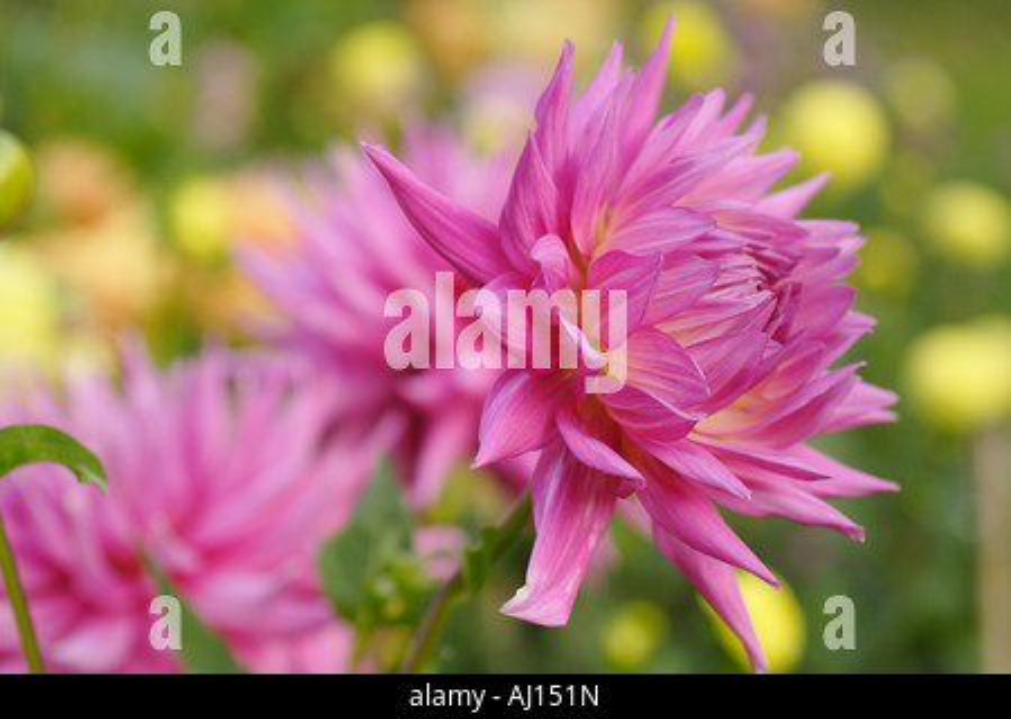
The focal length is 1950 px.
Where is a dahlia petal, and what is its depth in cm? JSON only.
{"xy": [562, 535], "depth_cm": 43.3}
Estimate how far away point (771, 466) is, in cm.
43.7
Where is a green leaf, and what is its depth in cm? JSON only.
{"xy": [367, 551], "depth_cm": 53.9}
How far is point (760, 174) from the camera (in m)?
0.466
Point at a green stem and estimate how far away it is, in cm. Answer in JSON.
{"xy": [457, 592], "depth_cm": 46.9}
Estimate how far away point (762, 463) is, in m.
0.439
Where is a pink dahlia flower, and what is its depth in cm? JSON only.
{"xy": [677, 340], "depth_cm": 45.3}
